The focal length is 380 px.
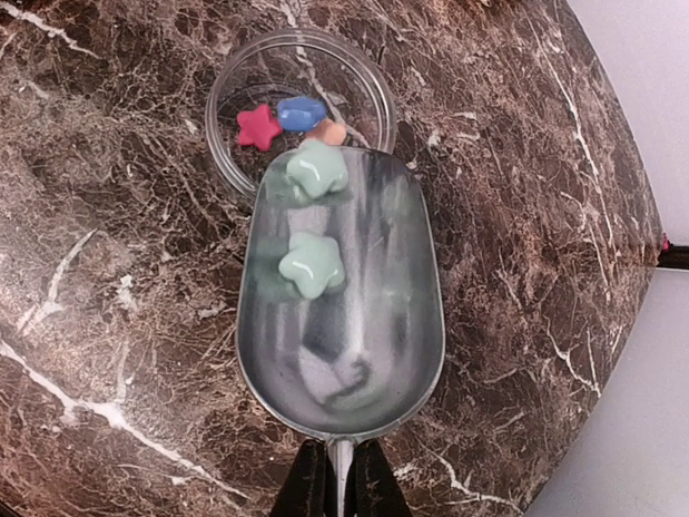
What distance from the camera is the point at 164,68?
17.6 centimetres

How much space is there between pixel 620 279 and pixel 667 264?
0.251 metres

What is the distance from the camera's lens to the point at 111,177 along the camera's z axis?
0.169m

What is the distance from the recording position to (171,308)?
187 millimetres

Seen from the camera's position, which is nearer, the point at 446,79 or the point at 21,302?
the point at 21,302

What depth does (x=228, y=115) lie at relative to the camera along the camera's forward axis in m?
0.194

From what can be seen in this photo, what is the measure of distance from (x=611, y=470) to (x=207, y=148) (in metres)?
0.544

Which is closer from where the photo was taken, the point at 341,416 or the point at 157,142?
the point at 341,416

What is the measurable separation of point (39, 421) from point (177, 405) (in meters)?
0.086

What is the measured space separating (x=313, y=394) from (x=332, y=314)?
0.080ft

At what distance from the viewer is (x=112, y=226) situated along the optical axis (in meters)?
0.171

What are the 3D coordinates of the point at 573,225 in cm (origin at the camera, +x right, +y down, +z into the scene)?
(22.8, -3.3, 33.2)

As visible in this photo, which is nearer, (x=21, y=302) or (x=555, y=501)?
(x=21, y=302)

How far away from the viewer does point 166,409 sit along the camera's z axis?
18.5 centimetres

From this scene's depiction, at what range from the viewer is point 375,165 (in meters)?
0.133

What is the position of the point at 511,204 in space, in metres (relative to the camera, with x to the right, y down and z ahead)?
(0.136, -0.044, 0.289)

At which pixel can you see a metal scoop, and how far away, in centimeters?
(376, 328), 11.1 centimeters

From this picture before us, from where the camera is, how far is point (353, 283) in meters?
0.117
